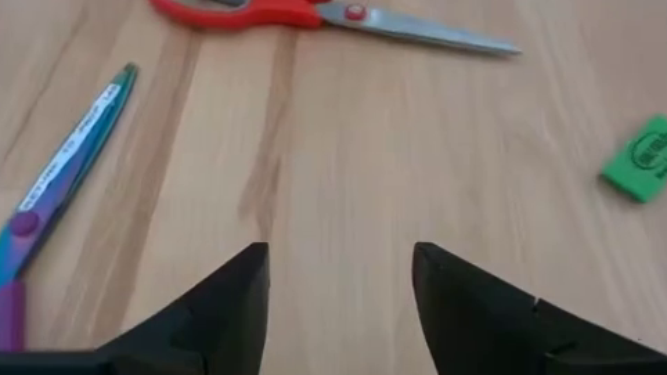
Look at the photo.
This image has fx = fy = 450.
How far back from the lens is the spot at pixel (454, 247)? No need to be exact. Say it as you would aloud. seventeen centimetres
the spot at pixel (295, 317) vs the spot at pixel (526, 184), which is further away the spot at pixel (526, 184)
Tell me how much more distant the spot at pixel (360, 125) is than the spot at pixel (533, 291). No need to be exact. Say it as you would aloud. three centimetres
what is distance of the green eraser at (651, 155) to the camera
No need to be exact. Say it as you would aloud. eighteen centimetres
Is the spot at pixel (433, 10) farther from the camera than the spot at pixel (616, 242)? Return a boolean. true
